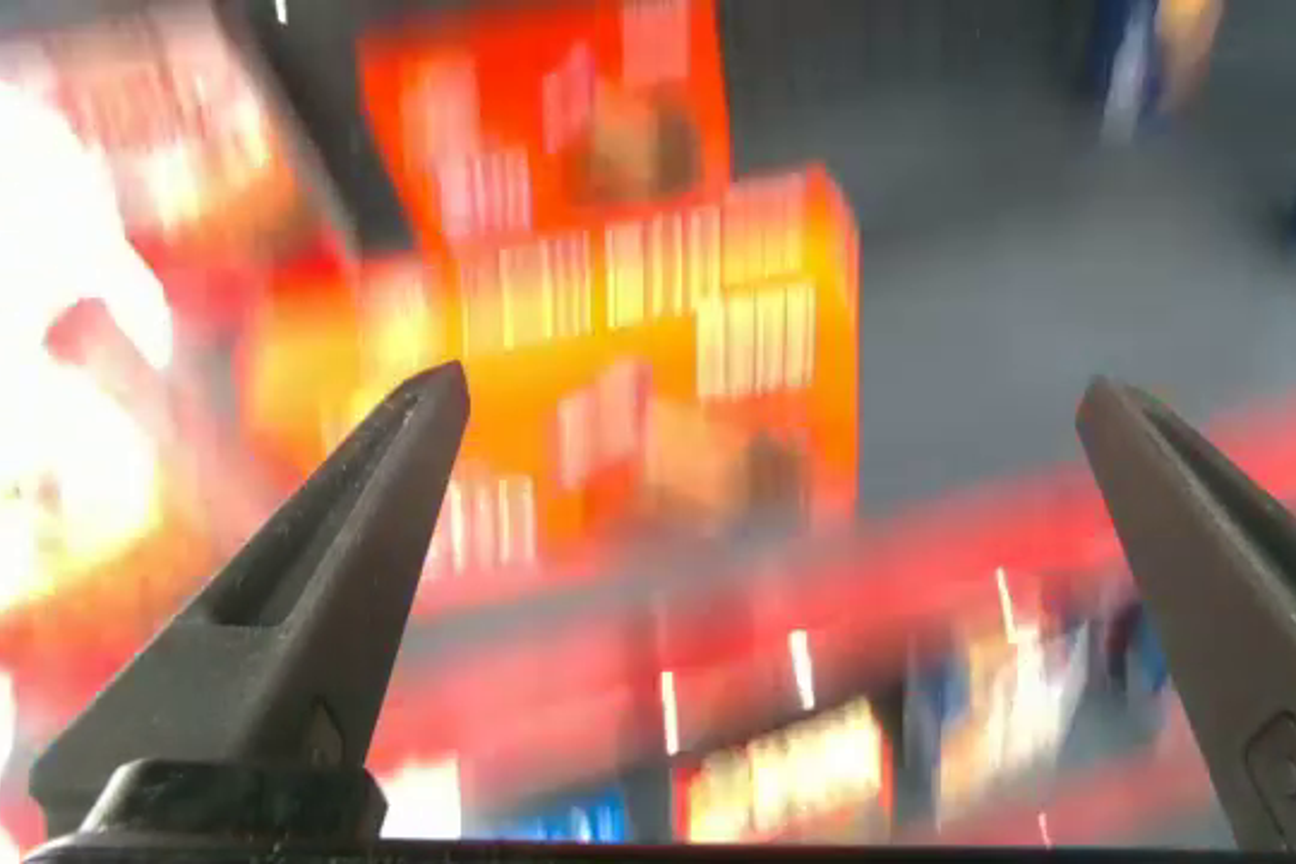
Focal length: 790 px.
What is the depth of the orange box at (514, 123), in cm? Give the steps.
Actual span ≈ 17.3 cm
Opposite edges: (380, 144), (722, 91)
Span in pixels = √((722 − 380)² + (144 − 91)²) = 346 px
Distance = focal length × actual span ÷ span in pixels = 790 × 17.3 ÷ 346 = 39.5 cm
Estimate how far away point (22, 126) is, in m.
0.329
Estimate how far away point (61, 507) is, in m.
0.208
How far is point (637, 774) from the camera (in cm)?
59.1
